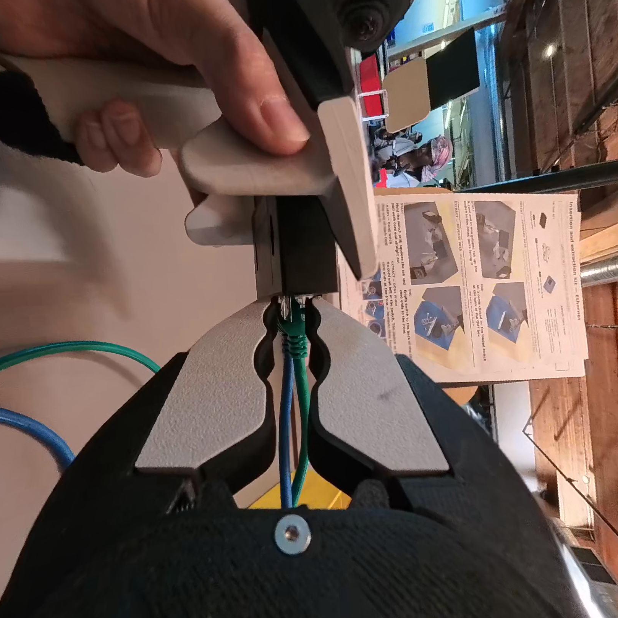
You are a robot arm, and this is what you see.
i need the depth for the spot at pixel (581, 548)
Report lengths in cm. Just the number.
427.4
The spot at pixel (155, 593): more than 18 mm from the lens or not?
Yes.
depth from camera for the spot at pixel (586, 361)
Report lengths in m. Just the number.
4.560
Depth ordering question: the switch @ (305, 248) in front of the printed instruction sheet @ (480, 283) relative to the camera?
Yes.
